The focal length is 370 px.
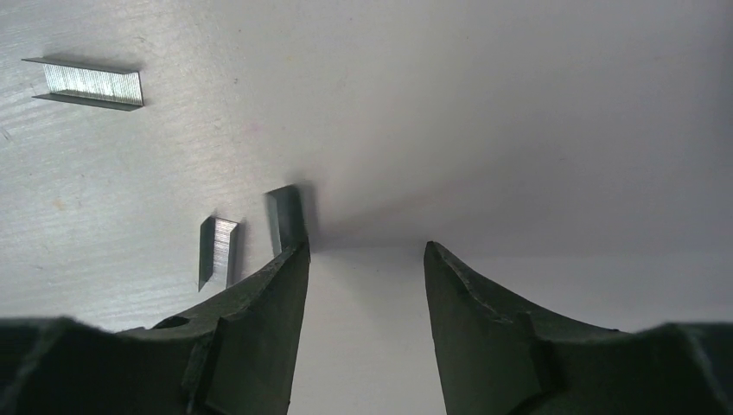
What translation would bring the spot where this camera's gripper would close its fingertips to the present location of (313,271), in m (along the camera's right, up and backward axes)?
(-0.023, -0.010, -0.011)

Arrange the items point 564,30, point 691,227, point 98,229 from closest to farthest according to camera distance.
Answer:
1. point 564,30
2. point 691,227
3. point 98,229

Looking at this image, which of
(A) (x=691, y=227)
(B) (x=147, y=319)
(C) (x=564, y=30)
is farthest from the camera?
(B) (x=147, y=319)

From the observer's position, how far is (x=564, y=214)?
139 mm

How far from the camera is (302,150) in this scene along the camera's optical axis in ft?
0.445

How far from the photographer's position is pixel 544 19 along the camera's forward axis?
111 mm

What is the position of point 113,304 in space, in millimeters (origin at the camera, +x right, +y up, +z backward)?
(-125, -47, -180)

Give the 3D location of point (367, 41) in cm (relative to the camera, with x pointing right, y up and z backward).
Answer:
(-0.1, 5.3, -11.7)

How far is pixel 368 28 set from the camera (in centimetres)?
11.6

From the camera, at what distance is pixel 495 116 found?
12.5 centimetres

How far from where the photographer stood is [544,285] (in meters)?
0.155

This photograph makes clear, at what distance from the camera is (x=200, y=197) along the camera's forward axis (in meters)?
0.148

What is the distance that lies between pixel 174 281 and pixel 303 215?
0.074 meters

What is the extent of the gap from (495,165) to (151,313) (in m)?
0.172

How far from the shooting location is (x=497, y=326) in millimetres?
70

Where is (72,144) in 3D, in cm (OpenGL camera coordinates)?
(-11.5, 2.4, -14.2)

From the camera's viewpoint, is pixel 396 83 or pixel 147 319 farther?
pixel 147 319

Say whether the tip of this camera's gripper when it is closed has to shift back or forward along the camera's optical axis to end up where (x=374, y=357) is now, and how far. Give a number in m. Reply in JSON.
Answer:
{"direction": "forward", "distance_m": 0.033}

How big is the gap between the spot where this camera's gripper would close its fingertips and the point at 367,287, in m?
0.022

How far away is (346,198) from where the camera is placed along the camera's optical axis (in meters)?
0.143

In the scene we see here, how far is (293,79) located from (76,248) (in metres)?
0.129

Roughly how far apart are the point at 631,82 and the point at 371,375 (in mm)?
166

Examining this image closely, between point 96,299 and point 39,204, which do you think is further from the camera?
point 96,299

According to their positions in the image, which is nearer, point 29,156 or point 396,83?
point 396,83

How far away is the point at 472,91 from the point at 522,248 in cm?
6.6

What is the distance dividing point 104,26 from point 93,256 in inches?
3.96

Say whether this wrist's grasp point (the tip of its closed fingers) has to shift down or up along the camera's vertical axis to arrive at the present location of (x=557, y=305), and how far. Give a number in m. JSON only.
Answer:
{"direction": "down", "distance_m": 0.025}
